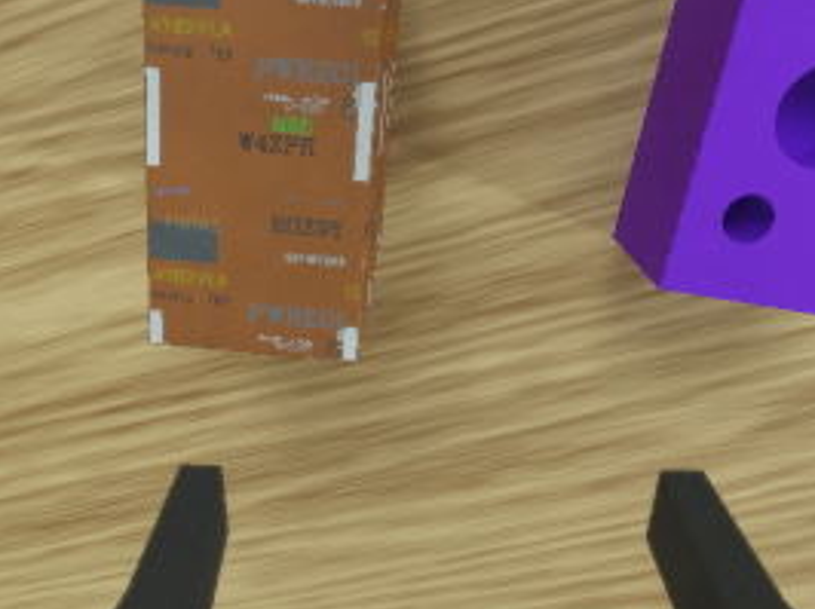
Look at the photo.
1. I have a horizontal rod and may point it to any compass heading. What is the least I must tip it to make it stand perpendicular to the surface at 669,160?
0 degrees.
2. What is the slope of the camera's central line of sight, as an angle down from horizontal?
72 degrees.
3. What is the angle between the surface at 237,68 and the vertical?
90 degrees.
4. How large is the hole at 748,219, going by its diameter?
1.8 centimetres.
